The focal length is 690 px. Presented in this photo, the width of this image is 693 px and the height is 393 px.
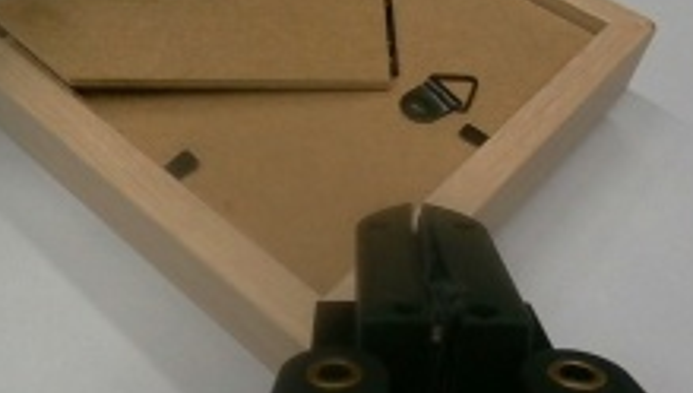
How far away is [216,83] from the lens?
15.0 centimetres

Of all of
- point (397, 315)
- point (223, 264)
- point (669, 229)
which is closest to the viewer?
point (397, 315)

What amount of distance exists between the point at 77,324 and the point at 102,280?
0.038 feet

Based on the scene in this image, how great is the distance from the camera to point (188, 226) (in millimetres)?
125

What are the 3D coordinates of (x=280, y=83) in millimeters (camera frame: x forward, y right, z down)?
(152, -14, -24)

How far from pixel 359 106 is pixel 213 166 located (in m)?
0.04

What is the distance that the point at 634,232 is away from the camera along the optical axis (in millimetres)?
167

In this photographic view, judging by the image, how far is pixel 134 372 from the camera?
0.14 m

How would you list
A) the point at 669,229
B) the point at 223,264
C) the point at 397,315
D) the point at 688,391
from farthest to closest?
1. the point at 669,229
2. the point at 688,391
3. the point at 223,264
4. the point at 397,315

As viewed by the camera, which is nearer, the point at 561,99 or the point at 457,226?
the point at 457,226

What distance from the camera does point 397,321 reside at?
2.98 inches

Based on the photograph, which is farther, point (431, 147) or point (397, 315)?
point (431, 147)

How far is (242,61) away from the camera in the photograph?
15.4cm

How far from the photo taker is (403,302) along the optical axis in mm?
78

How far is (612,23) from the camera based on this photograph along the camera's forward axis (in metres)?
0.17

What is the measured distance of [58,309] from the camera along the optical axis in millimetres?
146

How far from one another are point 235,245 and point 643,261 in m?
0.10

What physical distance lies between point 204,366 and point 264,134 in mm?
49

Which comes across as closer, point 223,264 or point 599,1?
point 223,264

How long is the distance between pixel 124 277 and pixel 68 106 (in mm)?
39

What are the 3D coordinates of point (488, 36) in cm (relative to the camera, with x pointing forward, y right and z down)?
(16.8, 3.4, -3.8)

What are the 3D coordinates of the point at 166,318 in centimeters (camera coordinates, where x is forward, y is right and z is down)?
(14.6, -3.9, 2.6)
